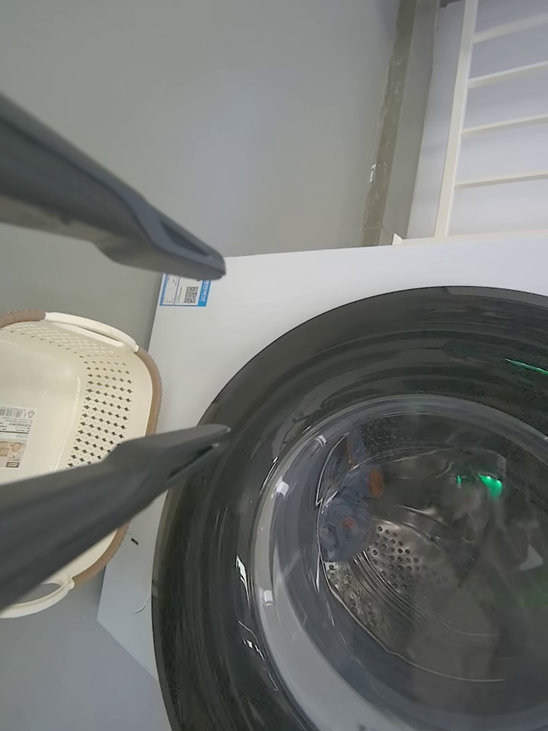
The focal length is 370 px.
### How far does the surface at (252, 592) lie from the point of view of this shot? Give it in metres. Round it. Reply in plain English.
Depth: 0.38 meters.

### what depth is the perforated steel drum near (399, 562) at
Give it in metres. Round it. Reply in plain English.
The depth is 0.36 meters.

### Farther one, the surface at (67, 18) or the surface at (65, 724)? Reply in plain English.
It's the surface at (65, 724).

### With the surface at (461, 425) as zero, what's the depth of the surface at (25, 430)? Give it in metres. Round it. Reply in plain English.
0.14 meters farther.

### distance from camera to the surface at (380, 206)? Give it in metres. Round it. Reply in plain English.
It's 1.02 meters away.

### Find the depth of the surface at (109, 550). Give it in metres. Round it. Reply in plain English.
0.43 meters or so.

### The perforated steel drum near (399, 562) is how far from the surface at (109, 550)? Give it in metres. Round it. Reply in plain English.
Around 0.32 meters.

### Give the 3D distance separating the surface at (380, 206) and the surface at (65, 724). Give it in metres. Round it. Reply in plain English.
My estimate is 1.26 meters.

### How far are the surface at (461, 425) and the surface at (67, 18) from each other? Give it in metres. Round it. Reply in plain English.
Close to 0.66 meters.

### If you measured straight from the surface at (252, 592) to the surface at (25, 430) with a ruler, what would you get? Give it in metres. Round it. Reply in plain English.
Somewhere around 0.34 meters.

